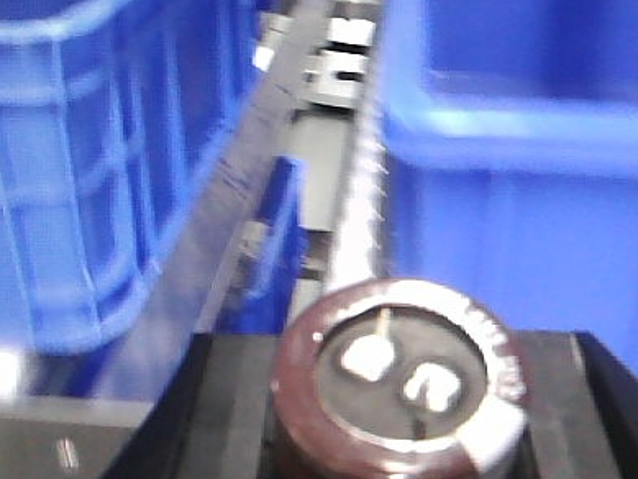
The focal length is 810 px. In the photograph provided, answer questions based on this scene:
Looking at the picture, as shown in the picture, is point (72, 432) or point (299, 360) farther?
point (72, 432)

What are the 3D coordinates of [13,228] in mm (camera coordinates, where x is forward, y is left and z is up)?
(397, 138, 6)

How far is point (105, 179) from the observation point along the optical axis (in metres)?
0.415

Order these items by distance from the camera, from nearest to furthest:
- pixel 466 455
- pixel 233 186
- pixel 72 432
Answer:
pixel 466 455, pixel 72 432, pixel 233 186

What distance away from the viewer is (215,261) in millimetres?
495

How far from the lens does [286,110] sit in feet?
2.250

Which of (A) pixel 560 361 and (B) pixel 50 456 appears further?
(B) pixel 50 456

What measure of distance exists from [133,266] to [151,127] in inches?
3.09

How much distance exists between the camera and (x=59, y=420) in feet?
1.187

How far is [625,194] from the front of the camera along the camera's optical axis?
29.0cm

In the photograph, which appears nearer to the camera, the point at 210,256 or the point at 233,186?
the point at 210,256

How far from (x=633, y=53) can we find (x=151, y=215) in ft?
1.499

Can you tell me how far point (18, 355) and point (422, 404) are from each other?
14.98 inches

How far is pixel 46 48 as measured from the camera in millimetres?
351

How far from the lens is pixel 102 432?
361mm

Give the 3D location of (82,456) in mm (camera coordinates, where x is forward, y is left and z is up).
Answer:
(370, 97, -90)

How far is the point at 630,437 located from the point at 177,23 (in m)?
0.450

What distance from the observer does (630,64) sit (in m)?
0.707

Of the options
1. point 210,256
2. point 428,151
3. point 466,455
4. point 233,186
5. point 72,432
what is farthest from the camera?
point 233,186

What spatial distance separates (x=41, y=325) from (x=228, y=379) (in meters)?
0.346

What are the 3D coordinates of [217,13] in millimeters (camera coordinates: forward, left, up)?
(591, 72, 160)

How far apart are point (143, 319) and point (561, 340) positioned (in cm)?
36.7

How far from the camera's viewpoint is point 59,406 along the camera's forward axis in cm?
36.9
